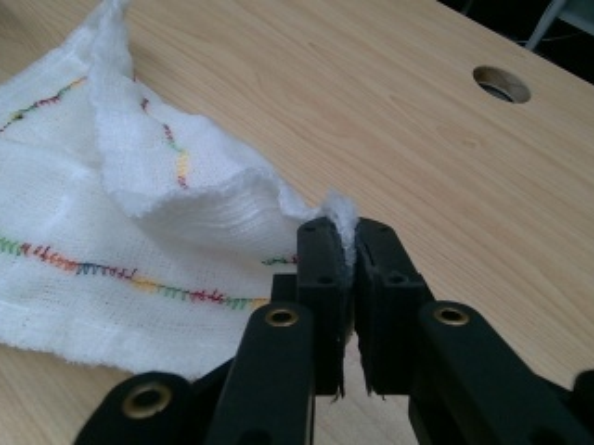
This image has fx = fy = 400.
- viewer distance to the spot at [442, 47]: 13 inches
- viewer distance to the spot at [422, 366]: 3 inches
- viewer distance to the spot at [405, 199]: 9 inches
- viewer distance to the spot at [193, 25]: 11 inches
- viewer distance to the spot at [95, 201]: 5 inches
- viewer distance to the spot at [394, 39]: 13 inches
